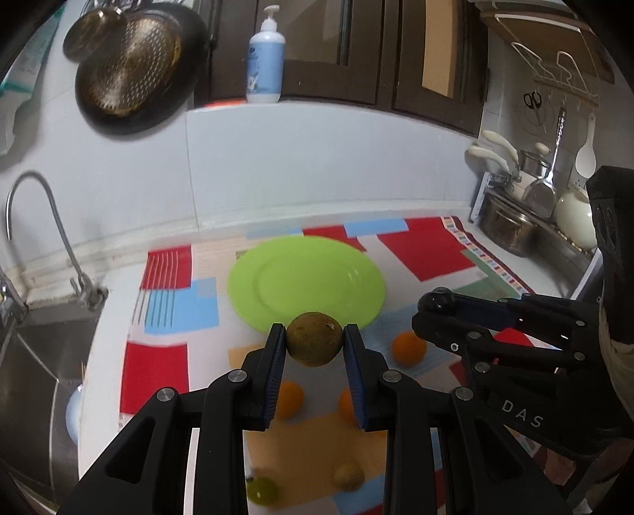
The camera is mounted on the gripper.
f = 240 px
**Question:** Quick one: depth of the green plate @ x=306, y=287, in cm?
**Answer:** 34.9 cm

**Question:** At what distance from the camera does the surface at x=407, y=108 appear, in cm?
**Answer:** 44.8 cm

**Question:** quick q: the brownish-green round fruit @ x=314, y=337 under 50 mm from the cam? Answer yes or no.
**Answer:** no

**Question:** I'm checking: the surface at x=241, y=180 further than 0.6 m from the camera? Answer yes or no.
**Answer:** no

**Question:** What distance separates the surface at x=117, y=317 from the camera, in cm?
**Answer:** 26.9 cm

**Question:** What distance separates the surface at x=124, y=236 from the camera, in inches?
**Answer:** 13.7 in

